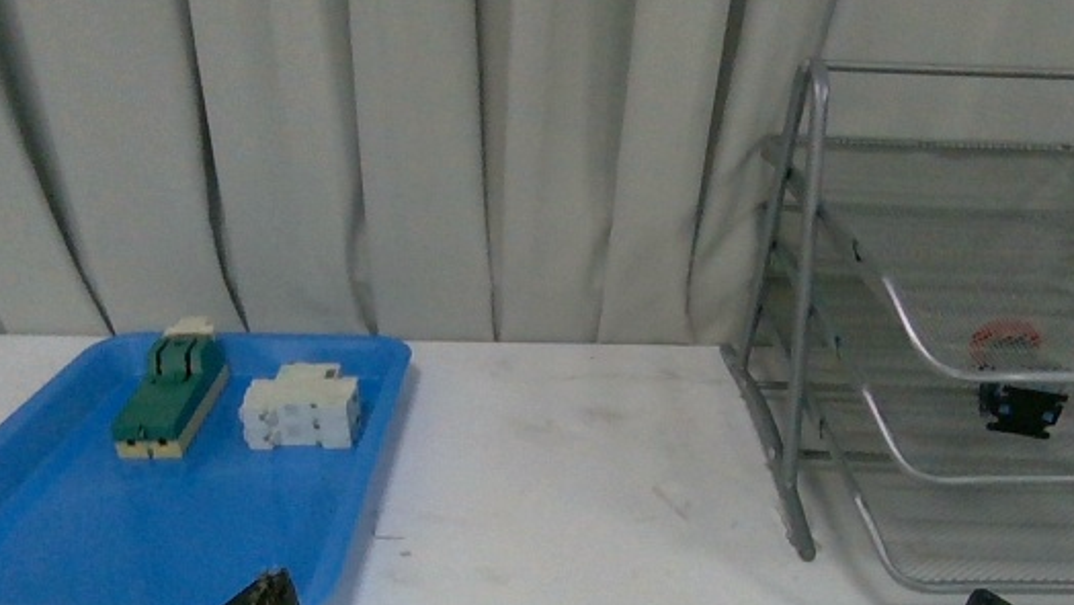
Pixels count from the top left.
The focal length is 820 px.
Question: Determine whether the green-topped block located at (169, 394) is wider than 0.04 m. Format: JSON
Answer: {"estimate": true}

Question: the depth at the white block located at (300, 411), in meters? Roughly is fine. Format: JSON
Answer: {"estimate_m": 0.57}

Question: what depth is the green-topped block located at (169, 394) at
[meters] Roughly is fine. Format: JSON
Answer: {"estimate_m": 0.59}

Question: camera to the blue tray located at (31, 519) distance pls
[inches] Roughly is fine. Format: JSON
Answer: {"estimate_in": 20}

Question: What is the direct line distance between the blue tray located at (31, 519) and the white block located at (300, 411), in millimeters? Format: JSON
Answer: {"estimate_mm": 179}

